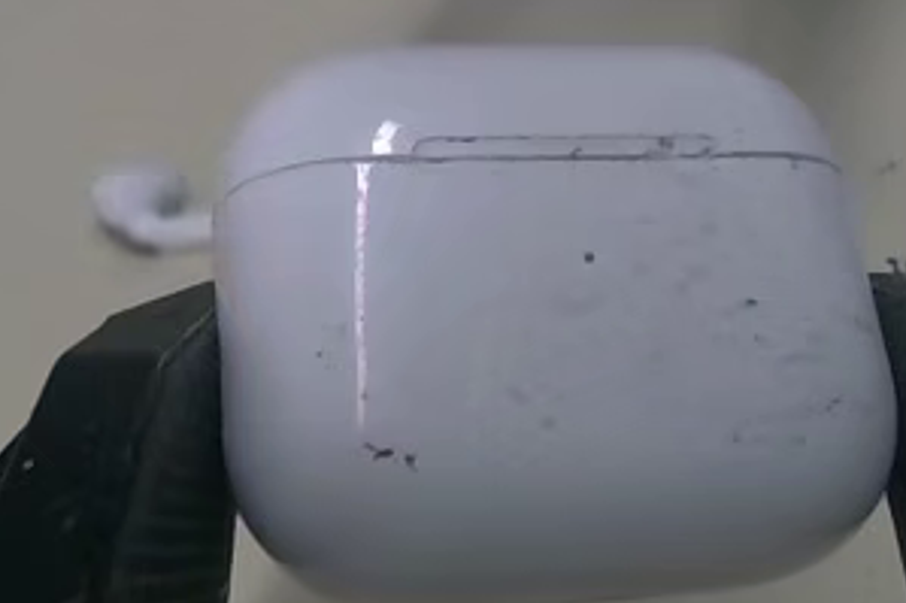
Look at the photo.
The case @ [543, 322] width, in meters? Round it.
around 0.05 meters
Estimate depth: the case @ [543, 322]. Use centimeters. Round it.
around 8 centimeters
